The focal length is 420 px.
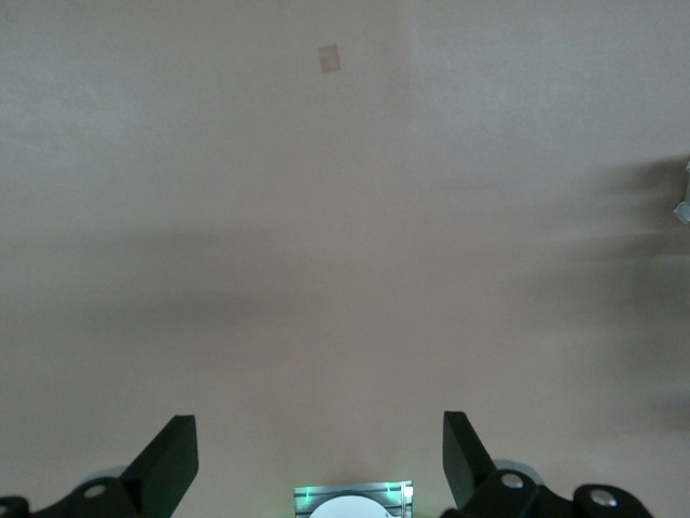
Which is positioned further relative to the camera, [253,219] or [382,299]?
[382,299]

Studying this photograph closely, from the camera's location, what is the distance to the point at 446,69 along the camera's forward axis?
1.697 feet

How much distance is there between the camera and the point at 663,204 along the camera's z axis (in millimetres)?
574

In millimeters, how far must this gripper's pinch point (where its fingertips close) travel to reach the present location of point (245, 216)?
431

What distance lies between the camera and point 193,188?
1.786 ft

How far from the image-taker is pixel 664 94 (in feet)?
1.75

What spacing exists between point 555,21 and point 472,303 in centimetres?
37.5

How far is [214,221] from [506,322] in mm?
438

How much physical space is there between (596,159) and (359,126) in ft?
1.05

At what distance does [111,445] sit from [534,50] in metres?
0.82

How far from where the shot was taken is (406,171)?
1.801 feet

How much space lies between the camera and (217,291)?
0.58 metres

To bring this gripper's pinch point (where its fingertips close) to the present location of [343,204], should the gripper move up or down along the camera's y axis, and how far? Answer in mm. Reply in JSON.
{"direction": "up", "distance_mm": 141}

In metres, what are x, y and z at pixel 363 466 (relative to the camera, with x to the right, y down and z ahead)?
(0.025, 0.326, 0.669)

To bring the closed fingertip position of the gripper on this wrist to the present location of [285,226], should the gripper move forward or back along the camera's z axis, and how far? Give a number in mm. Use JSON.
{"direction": "forward", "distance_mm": 398}

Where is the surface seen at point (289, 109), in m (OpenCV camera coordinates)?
(-0.074, -0.193, 0.523)

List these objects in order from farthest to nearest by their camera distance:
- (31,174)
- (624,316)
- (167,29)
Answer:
(624,316)
(31,174)
(167,29)

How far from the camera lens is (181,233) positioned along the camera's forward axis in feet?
1.83

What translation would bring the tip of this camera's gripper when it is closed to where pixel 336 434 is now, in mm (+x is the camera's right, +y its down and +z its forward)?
(-8, 204, 487)

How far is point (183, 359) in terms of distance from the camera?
0.61m

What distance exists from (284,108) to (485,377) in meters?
0.48

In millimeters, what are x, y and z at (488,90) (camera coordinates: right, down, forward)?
(178, -219, 525)

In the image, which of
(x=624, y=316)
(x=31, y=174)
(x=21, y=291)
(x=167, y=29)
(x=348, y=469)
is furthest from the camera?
(x=348, y=469)

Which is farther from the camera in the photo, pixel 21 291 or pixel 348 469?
pixel 348 469

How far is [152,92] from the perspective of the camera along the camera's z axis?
1.679ft

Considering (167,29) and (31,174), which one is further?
(31,174)

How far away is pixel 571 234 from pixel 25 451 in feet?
2.87
